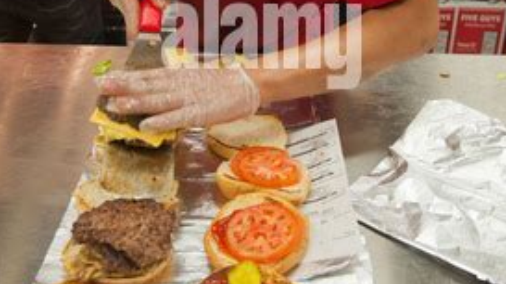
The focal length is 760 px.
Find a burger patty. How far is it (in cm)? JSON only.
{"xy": [126, 234], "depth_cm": 72.7}
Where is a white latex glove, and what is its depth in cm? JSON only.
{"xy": [182, 97], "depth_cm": 81.9}
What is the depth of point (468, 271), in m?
0.733
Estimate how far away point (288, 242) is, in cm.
74.8
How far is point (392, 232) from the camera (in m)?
0.780
